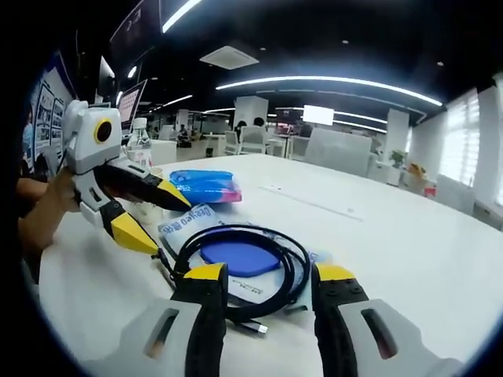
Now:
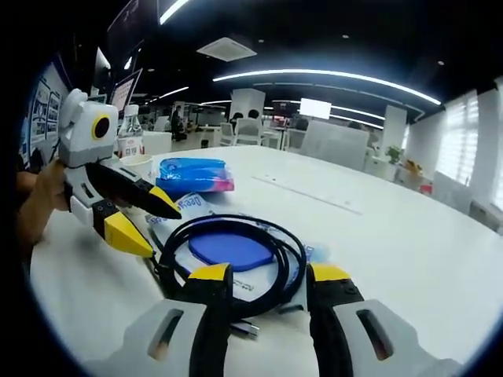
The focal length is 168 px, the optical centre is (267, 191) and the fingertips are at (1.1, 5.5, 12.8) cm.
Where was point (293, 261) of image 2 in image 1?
[298, 267]
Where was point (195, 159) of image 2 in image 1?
[203, 171]
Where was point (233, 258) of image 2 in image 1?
[243, 265]
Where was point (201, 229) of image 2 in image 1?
[212, 239]
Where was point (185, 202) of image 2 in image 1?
[196, 212]
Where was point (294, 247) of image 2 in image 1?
[299, 254]
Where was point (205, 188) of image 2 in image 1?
[214, 200]
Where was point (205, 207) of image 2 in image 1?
[215, 218]
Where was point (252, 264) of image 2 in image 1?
[260, 270]
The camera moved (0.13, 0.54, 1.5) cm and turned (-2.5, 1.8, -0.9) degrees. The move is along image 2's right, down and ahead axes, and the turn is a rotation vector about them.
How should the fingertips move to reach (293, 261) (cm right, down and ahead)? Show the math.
In image 1: (298, 267)
Lens distortion: small
Without the rotation = (298, 267) rotated by (2.5, -1.8, 0.9) degrees = (291, 258)
Disparity in y = 258 - 261 = -3 px, too small to triangulate
Depth ≈ 16.2 cm
Right of the camera ≈ 2.7 cm
Down from the camera ≈ 7.3 cm
From the fingertips = (right, down, depth) - fingertips = (2.7, 7.3, 16.2) - (1.1, 5.5, 12.8) = (1.6, 1.8, 3.4) cm
If I closed now, would that point be between the fingertips? no
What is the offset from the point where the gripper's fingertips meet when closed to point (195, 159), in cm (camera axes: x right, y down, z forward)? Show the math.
In image 1: (203, 171)
Lens distortion: small
Without the rotation = (203, 171) rotated by (2.5, -1.8, 0.9) degrees = (197, 162)
Disparity in y = 162 - 159 = 3 px, too small to triangulate
Depth ≈ 29.1 cm
Right of the camera ≈ -13.6 cm
Down from the camera ≈ -6.1 cm
From the fingertips = (right, down, depth) - fingertips = (-13.6, -6.1, 29.1) - (1.1, 5.5, 12.8) = (-14.7, -11.6, 16.3) cm
If I closed now, would that point be between the fingertips? no
